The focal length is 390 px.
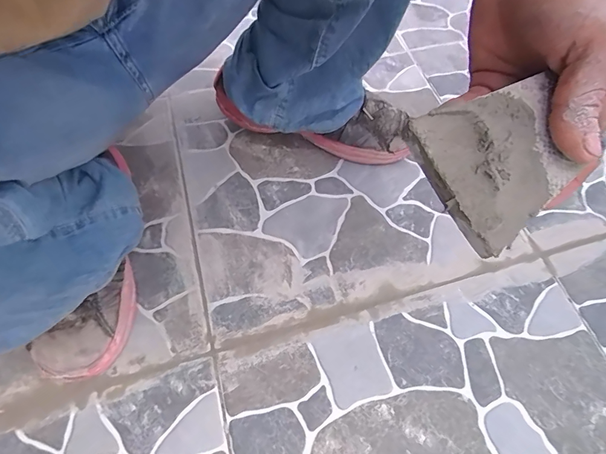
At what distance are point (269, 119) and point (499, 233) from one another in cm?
35.7

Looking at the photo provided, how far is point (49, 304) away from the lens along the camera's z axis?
11.78 inches

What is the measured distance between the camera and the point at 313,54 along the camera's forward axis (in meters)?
0.392

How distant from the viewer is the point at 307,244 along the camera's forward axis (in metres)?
0.476

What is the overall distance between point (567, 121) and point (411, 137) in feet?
0.269

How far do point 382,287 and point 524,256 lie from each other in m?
0.185

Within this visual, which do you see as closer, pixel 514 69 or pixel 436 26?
pixel 514 69

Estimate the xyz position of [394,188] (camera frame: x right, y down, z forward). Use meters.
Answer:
(0.123, -0.052, 0.518)

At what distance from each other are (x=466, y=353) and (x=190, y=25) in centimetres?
42.1

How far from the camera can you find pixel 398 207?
49.9cm

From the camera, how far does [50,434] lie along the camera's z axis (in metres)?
0.376

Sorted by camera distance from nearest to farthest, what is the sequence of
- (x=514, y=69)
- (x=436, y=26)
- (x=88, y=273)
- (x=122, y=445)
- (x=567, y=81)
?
(x=567, y=81) → (x=514, y=69) → (x=88, y=273) → (x=122, y=445) → (x=436, y=26)

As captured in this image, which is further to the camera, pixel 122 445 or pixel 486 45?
pixel 122 445

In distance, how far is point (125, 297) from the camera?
16.48 inches

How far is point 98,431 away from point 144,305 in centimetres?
12.6

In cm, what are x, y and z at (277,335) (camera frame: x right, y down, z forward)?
(-2.8, 11.8, 42.0)

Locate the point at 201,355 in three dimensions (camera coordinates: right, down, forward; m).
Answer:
(-0.107, 0.136, 0.411)

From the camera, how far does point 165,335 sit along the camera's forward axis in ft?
1.384

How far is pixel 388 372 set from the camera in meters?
0.402

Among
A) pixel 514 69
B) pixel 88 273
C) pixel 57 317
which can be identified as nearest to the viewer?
pixel 514 69

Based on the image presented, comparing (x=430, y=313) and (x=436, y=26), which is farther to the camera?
(x=436, y=26)

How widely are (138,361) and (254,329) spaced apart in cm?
12.3

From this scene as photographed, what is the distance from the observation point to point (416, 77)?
62.4 centimetres
